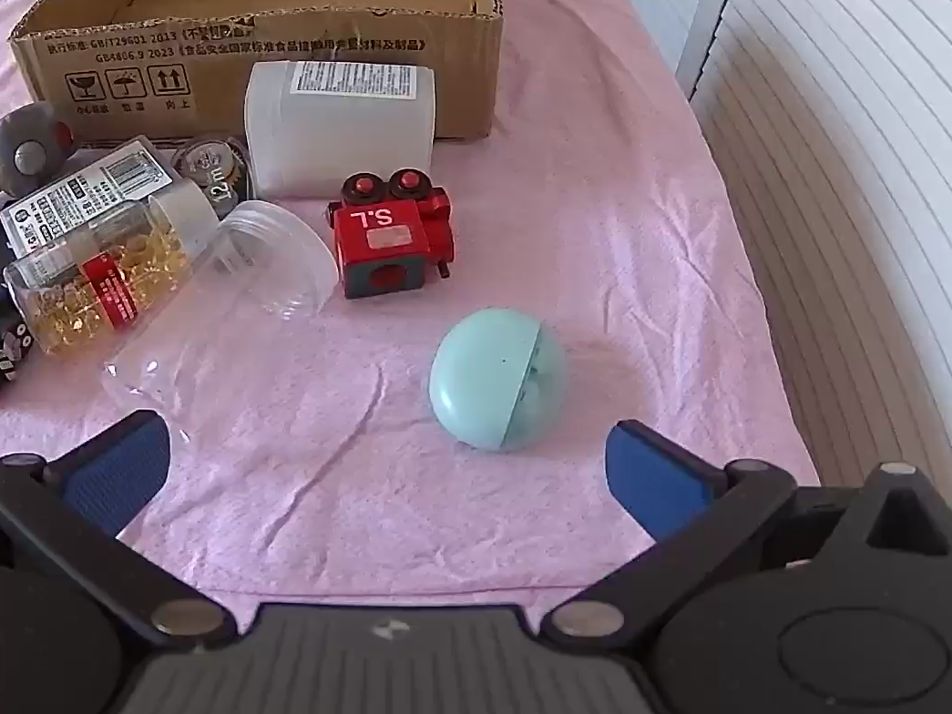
**Question:** Would a robot that believes the grey toy animal is further right than the red toy train in this view be mistaken?
**Answer:** yes

**Question:** Of the two sideways gaps around the pink cloth at pixel 322,460, is the gap to the left border the smaller one?
**Answer:** yes

**Question:** Which is horizontally closer to the right edge of the image, the flat silver pack or the red toy train?
**Answer:** the red toy train

**Question:** To put the white plastic bottle at pixel 341,127 on the opposite side of the grey toy animal in the camera's view, should it be moved right or left?
**Answer:** left

**Question:** Which direction, right or left, must x grow across the image so that the flat silver pack gets a larger x than the white plastic bottle at pixel 341,127?
**Answer:** left

